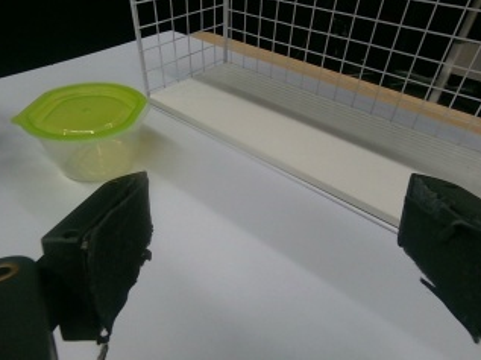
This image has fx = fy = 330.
The container located at (84,128) measures four inches across.
